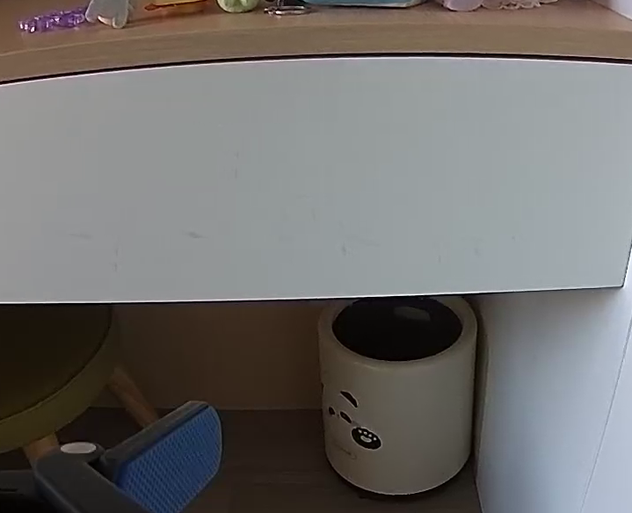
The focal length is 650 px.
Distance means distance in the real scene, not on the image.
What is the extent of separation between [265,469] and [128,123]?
840 millimetres

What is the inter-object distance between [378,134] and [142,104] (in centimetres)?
13.6

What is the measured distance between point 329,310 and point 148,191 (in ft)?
1.909

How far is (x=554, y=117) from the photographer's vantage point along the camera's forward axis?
1.152ft

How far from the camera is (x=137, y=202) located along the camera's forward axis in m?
0.396

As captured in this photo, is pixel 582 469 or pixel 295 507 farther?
pixel 295 507

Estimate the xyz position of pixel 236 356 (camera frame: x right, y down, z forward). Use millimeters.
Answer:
(-142, 172, 1151)

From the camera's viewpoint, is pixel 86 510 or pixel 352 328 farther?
pixel 352 328

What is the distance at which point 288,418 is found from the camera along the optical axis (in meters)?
1.179

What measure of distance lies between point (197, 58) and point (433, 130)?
0.449ft

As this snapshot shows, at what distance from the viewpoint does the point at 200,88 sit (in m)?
0.355

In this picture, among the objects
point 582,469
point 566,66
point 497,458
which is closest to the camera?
point 566,66

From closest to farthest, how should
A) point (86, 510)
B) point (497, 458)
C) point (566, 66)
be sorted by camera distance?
point (86, 510) → point (566, 66) → point (497, 458)

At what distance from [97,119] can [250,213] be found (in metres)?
0.108

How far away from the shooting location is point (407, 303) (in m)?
0.965

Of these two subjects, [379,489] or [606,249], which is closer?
[606,249]

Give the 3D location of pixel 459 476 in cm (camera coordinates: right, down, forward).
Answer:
(22.1, 35.6, 101.0)

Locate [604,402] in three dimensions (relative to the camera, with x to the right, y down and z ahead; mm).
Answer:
(205, 107, 439)

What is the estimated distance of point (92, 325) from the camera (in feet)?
2.972

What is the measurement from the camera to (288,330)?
1.119m

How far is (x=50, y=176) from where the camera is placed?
0.383m

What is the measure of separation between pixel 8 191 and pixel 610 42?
36.8cm

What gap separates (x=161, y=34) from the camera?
0.345 m
